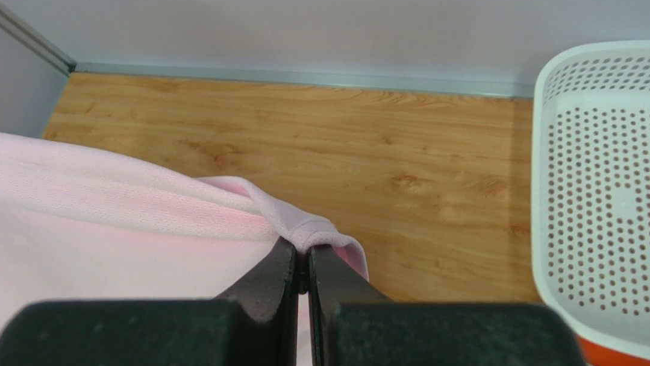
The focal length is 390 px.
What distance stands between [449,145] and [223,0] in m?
0.40

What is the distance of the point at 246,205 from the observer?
176 mm

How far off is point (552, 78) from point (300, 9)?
0.35 metres

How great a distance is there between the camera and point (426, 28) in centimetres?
53.2

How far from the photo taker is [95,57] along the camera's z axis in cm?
80.6

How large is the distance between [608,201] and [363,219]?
1.024 feet

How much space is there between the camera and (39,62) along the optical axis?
79.7 centimetres

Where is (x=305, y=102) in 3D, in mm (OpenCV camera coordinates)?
(-33, -137, 662)

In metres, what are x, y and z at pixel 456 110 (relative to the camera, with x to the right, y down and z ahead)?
(0.199, -0.110, 0.598)

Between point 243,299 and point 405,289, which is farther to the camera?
point 405,289

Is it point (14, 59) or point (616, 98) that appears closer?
point (616, 98)

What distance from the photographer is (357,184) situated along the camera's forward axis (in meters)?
0.59

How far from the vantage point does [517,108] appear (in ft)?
1.90

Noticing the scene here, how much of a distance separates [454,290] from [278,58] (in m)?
0.46

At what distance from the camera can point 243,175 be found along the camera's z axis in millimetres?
638

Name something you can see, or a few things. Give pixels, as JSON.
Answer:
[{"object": "pink hem", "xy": [108, 216]}]

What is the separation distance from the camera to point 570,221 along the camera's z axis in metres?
0.51

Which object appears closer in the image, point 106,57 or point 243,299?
point 243,299
